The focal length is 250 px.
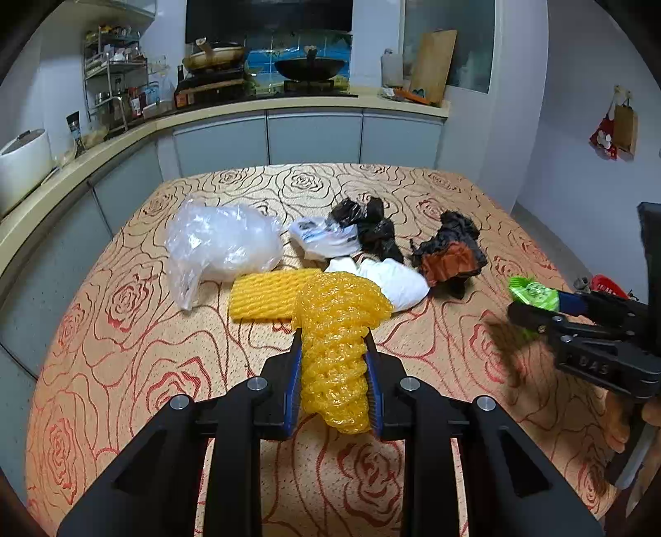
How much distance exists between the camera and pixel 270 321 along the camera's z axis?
0.650ft

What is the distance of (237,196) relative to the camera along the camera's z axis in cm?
35.8

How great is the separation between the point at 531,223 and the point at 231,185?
7.933 ft

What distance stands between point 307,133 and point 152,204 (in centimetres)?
67.1

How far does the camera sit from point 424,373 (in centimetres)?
16.7

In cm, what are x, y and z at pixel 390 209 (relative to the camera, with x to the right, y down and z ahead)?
(8.2, -8.9, 33.6)

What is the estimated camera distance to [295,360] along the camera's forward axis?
0.299ft

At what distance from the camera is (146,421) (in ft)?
0.404

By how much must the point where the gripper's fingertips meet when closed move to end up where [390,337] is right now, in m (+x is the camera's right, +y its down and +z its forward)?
(0.047, 0.014, 0.061)

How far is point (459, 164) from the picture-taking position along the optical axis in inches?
34.78

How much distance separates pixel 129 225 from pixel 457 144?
1.106m

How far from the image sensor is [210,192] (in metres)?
0.371

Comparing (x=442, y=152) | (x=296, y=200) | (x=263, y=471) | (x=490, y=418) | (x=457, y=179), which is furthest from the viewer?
(x=442, y=152)

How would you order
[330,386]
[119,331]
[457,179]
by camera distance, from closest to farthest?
[330,386], [119,331], [457,179]

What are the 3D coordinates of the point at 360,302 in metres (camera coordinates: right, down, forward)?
(0.013, 0.012, 0.109)

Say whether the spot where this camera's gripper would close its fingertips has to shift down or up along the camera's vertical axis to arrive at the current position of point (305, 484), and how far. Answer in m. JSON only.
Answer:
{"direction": "down", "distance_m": 0.087}

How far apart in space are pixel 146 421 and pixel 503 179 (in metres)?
1.206

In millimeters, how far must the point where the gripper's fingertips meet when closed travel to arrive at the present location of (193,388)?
110

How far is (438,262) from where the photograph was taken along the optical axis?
0.197m

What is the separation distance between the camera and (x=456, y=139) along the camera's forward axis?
2.787 ft

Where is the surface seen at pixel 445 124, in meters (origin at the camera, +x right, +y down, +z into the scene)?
(0.501, -0.651, 0.886)

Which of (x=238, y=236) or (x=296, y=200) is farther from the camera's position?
(x=296, y=200)

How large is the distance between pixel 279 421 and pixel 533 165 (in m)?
2.562

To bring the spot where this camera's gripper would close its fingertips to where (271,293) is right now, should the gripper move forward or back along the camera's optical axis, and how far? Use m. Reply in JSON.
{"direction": "forward", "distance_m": 0.066}

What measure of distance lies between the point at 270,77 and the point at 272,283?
1.392m

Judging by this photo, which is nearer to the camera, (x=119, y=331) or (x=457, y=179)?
(x=119, y=331)

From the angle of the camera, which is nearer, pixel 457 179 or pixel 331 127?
pixel 457 179
